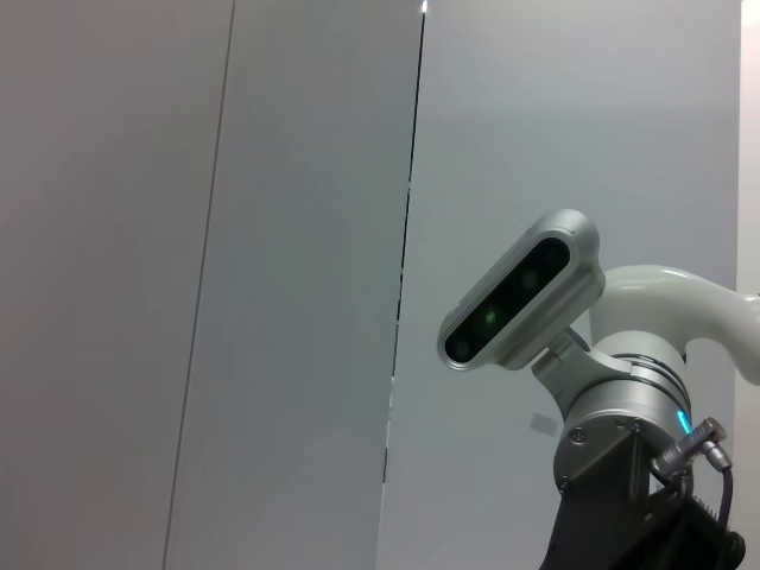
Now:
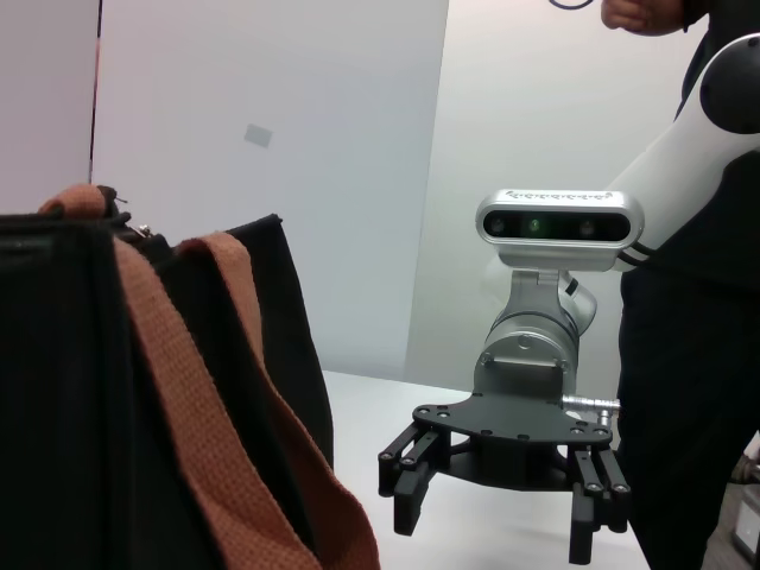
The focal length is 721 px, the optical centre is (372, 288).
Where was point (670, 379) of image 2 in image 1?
out of view
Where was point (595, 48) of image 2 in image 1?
out of view
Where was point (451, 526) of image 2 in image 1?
out of view
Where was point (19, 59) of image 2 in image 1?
[339, 357]
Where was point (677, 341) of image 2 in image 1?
out of view
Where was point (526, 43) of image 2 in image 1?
out of view
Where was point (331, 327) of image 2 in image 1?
out of view
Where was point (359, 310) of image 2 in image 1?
out of view
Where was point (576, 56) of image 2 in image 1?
out of view
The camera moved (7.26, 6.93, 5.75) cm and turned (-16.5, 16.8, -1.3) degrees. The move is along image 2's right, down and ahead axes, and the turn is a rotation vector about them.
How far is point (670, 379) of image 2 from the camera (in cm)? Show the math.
Match in image 1: out of view, so can't triangulate
Estimated depth ~ 94.5 cm
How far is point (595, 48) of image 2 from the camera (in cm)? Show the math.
Match in image 1: out of view, so can't triangulate
Estimated depth ~ 169.1 cm
